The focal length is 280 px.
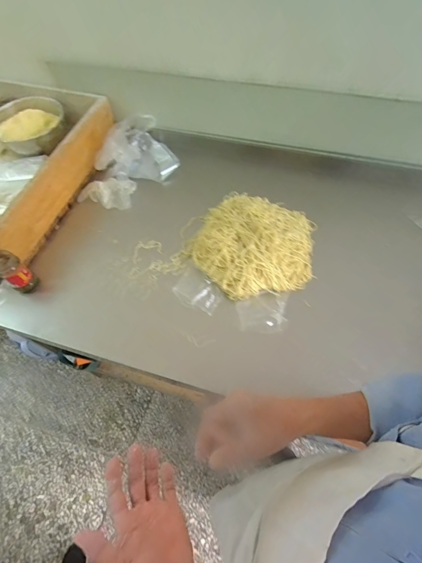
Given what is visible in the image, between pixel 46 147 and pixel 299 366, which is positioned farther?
pixel 46 147

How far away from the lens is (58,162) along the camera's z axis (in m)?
0.860

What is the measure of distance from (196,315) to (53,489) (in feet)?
3.682

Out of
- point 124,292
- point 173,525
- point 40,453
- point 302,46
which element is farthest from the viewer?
point 40,453

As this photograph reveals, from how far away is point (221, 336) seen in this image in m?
0.710

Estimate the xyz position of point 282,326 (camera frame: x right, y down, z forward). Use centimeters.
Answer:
(17.8, 11.3, 70.1)

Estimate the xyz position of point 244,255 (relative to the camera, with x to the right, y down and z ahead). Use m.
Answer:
(0.086, -0.066, 0.732)

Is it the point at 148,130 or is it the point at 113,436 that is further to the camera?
the point at 113,436

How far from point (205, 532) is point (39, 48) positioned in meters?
1.832

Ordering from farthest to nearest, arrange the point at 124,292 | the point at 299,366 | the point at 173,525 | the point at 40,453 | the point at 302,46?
the point at 40,453 → the point at 302,46 → the point at 124,292 → the point at 299,366 → the point at 173,525

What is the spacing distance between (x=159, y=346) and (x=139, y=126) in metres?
0.771

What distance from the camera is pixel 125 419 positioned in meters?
1.315

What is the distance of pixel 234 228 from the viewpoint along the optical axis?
78.8 centimetres

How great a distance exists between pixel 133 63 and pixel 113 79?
10.3 cm

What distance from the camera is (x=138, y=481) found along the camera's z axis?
364 millimetres

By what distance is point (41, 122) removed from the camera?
3.609 feet

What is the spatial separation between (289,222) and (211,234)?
0.232 meters

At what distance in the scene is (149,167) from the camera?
3.339ft

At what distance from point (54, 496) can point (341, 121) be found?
5.851ft

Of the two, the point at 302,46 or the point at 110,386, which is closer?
the point at 302,46

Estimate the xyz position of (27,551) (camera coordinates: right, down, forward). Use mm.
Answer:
(-724, 1066, 1098)

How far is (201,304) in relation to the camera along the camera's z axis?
747mm

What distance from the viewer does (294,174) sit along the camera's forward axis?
3.387 ft
